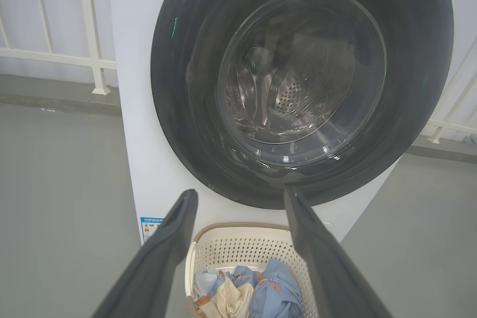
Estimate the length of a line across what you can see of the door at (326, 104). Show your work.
Real size ≈ 47.4 cm
Endpoints: (154, 104), (436, 104)
Apparent size = 436 − 154 = 282 px
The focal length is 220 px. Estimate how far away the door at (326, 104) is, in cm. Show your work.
Depth = focal length × real size / apparent size = 220 × 47.4 / 282 = 37.0 cm
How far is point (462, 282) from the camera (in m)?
0.650
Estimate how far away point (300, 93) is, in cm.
43.6
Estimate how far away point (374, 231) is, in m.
0.781
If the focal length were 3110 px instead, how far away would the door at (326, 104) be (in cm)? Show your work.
Depth = focal length × real size / apparent size = 3110 × 47.4 / 282 = 522.7 cm
